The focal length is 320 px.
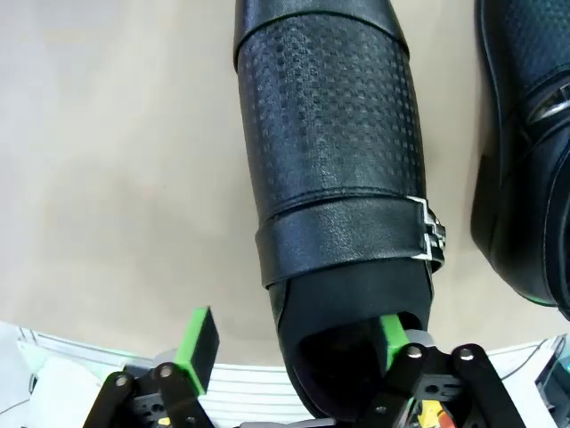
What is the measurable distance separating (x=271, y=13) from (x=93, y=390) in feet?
1.836

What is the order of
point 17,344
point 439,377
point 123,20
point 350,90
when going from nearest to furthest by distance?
point 439,377
point 350,90
point 123,20
point 17,344

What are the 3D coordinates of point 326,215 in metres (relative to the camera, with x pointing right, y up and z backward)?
(0.014, 0.002, -0.110)

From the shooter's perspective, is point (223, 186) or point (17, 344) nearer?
point (223, 186)

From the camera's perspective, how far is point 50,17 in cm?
13.3

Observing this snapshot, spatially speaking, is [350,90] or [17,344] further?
[17,344]

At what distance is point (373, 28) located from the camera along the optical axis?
11.7 centimetres

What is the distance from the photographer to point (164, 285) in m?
0.214

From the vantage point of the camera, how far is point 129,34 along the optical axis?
14.6 centimetres

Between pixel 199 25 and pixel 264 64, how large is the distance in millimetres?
62

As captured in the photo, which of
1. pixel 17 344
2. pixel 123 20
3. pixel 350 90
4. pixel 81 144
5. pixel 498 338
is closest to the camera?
pixel 350 90

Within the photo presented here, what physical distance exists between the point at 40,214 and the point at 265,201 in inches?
7.15

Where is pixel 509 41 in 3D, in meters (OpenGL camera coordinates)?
(0.121, 0.097, -0.126)

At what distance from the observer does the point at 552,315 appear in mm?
256

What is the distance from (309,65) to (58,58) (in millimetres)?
156

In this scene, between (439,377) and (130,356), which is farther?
(130,356)

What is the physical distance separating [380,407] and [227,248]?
147mm

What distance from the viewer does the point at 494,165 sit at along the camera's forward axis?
0.556ft

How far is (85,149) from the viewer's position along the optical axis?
171 millimetres

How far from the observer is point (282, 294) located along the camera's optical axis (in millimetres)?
114

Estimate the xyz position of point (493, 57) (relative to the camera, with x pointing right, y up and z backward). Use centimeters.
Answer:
(11.9, 9.3, -14.3)

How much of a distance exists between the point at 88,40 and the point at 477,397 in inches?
9.50

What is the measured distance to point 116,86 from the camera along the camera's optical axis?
157 millimetres
